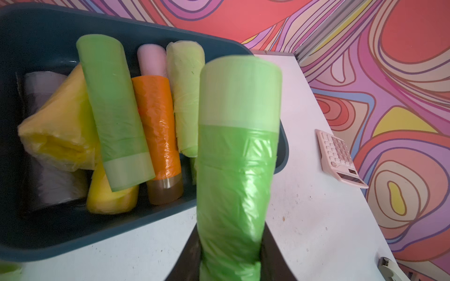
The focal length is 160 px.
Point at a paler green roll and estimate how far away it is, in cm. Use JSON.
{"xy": [239, 80], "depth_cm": 6.4}
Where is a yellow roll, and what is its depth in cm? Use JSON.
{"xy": [105, 202], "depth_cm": 17.3}
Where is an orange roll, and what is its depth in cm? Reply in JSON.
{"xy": [152, 88], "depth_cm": 19.0}
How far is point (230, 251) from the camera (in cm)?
6.7
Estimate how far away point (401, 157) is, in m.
0.42
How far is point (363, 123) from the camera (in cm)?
47.9
